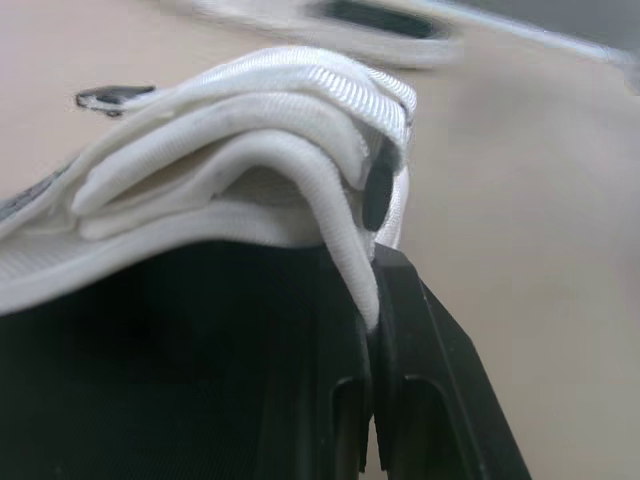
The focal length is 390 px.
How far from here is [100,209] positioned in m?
0.069

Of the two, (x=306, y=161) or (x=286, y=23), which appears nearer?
(x=306, y=161)

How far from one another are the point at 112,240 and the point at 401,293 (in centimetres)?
5.2

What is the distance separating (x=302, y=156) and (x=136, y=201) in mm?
31

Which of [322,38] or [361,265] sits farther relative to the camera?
[322,38]

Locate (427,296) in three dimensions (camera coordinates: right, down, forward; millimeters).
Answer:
(18, 10, 69)

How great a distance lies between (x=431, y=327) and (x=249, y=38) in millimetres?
317

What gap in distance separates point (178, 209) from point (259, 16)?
0.965ft

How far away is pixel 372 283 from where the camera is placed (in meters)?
0.065

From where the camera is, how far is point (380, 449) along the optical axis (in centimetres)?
6.4

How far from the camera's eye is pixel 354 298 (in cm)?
6.4

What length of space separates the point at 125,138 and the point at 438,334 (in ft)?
0.198

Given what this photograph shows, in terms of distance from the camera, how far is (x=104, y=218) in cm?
6.9

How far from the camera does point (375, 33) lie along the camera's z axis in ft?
0.988

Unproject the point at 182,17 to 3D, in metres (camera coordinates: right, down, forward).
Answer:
(-0.120, -0.189, 0.335)

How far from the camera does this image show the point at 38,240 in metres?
0.075

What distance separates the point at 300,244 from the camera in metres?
0.070

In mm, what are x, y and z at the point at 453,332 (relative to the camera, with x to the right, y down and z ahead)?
(22, 16, 65)

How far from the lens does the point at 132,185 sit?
66 millimetres

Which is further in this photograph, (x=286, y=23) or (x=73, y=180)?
(x=286, y=23)

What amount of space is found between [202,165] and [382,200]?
3.0 cm
